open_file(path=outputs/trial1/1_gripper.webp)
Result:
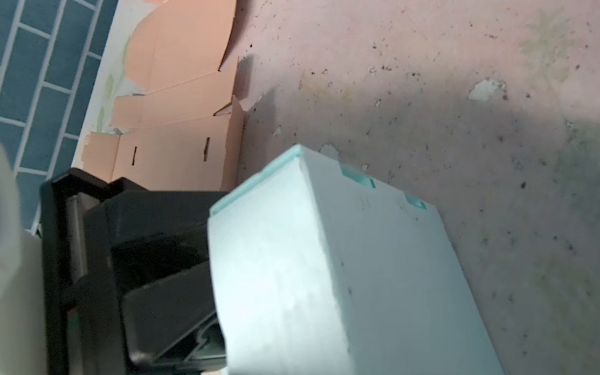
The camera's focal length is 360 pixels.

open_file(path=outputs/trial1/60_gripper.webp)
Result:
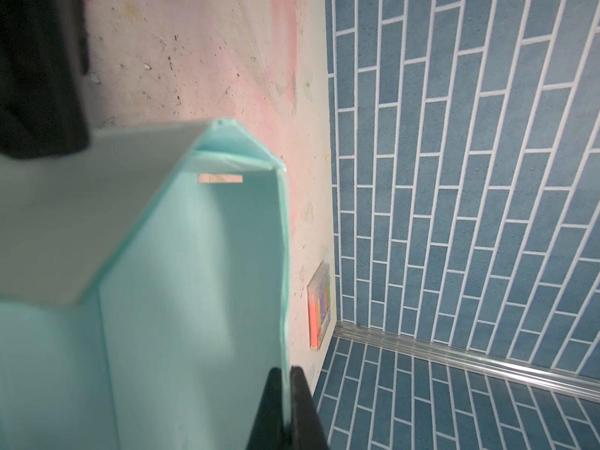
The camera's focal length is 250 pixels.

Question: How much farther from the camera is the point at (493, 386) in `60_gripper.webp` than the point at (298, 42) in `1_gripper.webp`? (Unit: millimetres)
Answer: 371

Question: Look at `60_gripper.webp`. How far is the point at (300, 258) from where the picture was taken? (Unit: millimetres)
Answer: 436

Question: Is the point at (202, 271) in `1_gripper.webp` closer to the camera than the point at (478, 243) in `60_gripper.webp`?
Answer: Yes

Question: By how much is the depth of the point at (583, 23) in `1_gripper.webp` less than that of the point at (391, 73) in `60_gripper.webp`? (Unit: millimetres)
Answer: 364

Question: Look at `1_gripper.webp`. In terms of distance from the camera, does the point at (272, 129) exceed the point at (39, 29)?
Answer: No

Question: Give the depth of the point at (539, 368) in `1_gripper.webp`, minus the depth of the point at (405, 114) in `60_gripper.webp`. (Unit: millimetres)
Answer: -391

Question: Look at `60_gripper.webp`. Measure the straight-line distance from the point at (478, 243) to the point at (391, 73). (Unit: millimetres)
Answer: 378

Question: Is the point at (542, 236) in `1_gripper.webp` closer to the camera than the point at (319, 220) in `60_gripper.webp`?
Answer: Yes

